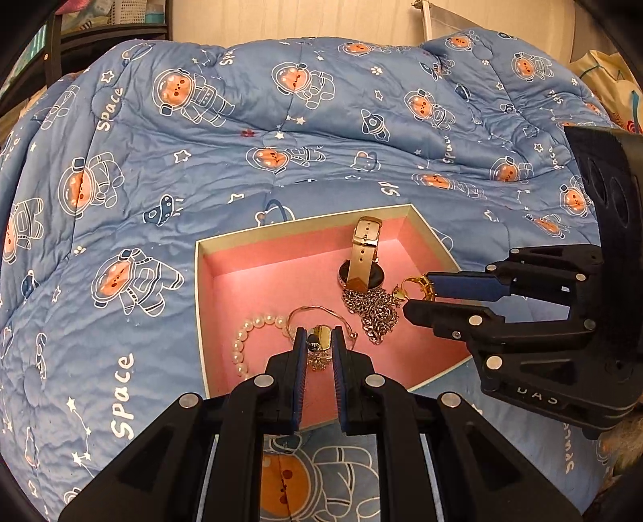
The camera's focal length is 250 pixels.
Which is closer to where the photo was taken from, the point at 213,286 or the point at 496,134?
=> The point at 213,286.
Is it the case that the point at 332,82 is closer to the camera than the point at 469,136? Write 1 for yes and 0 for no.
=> 1
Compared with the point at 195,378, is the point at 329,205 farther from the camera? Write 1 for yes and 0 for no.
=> 1
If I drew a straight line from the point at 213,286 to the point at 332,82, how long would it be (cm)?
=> About 36.4 centimetres.
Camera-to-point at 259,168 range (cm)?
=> About 31.8 centimetres.
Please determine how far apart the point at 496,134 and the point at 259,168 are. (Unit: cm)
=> About 52.4 centimetres.
